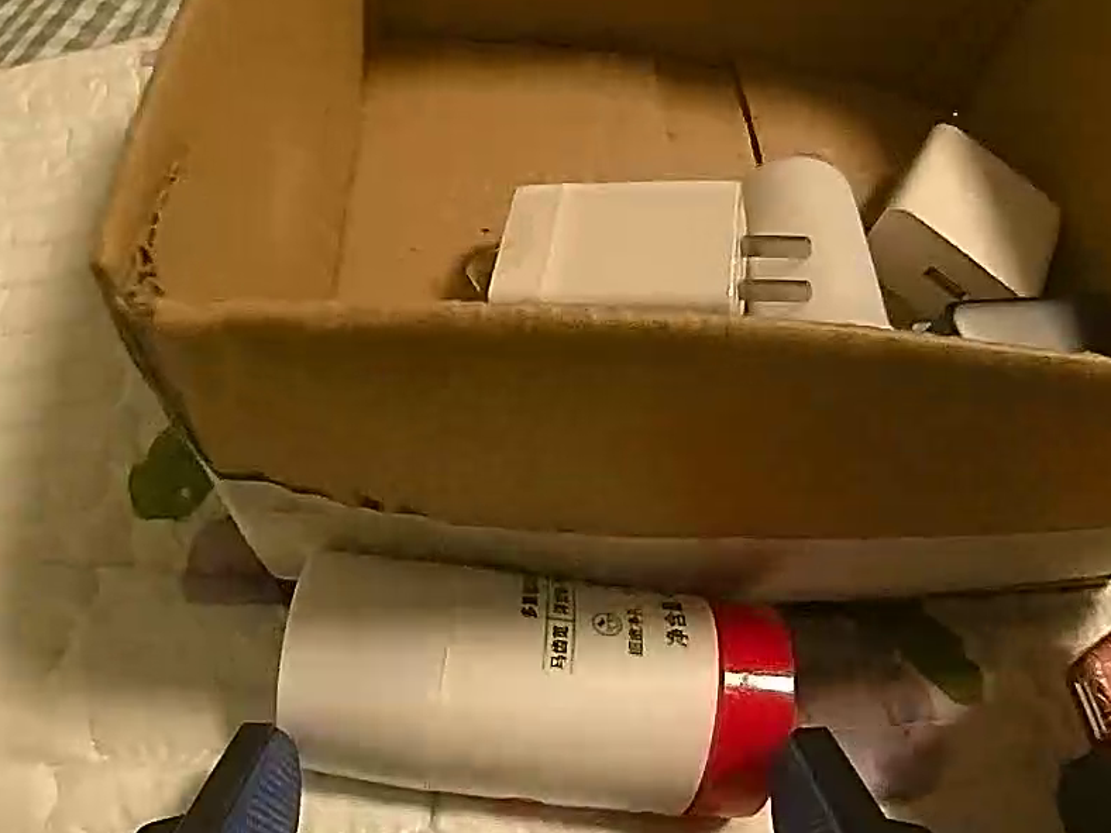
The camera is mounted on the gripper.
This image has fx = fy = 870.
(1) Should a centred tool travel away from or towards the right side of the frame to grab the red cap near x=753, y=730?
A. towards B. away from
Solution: A
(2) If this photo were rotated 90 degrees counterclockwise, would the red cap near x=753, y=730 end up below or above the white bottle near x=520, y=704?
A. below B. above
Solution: B
